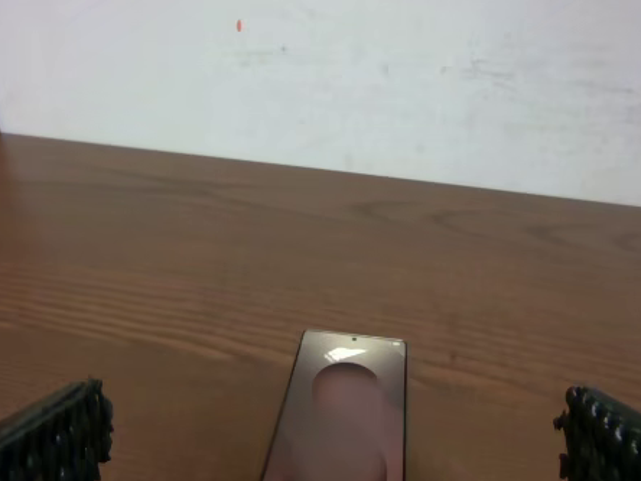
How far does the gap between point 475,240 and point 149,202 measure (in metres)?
0.350

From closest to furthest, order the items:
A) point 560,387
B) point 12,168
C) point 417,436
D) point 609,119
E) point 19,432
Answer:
point 19,432 → point 417,436 → point 560,387 → point 609,119 → point 12,168

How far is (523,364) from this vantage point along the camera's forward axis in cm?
33.4

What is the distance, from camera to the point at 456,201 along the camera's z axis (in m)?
0.560

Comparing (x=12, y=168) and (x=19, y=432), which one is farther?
(x=12, y=168)

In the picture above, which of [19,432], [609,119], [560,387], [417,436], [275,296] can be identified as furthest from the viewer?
[609,119]

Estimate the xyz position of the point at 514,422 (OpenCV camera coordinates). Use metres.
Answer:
(0.124, 0.116, 0.290)

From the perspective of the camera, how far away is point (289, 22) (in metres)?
0.530

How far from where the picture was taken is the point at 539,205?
56.2 cm

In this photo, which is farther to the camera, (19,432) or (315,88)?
(315,88)

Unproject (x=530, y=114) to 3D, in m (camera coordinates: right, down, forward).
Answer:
(0.247, -0.148, 0.538)

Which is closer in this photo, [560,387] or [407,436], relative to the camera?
[407,436]

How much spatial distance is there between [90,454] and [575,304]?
407 mm

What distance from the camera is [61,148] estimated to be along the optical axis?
0.631 m

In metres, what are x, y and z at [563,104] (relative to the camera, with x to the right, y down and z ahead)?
(0.282, -0.158, 0.529)

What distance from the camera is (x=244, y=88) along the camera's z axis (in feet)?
1.881

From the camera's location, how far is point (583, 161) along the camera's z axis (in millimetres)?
558

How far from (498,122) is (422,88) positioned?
0.329 feet

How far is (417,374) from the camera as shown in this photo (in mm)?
322

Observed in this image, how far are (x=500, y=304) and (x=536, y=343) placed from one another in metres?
0.048

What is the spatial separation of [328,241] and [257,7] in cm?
27.9

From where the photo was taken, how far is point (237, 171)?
0.599 m

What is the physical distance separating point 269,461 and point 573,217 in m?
0.459
